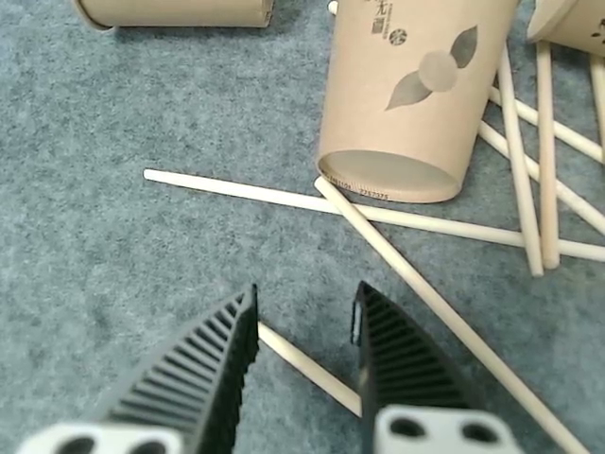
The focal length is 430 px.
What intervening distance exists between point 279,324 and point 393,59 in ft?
0.323

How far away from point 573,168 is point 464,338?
8.6 centimetres

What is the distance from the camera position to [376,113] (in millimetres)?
130

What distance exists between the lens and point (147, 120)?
7.72 inches

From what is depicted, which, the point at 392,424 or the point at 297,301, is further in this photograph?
the point at 297,301

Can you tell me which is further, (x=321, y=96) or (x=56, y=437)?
(x=321, y=96)

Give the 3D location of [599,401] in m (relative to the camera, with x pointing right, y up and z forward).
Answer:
(0.101, -0.059, 0.144)

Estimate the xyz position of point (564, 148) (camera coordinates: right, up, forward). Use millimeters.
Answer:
(109, 33, 177)

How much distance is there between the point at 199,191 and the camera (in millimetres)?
181

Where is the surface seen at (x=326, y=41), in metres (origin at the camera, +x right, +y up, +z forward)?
(0.012, 0.090, 0.207)

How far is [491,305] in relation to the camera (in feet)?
0.515

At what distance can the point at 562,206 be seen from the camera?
6.64 inches

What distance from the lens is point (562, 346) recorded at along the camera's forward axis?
151 mm

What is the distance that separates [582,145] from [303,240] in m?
0.120

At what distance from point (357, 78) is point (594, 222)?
4.28 inches

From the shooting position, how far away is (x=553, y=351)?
150 millimetres

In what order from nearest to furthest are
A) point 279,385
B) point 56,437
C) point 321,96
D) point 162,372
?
point 56,437
point 162,372
point 279,385
point 321,96

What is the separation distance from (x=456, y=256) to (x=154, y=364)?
0.118 meters

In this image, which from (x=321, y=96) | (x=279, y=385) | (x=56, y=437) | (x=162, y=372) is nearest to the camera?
(x=56, y=437)

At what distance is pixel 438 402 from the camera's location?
0.085 meters

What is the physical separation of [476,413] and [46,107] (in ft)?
0.710

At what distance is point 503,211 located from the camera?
16.9 cm

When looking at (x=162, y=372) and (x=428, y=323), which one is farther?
(x=428, y=323)
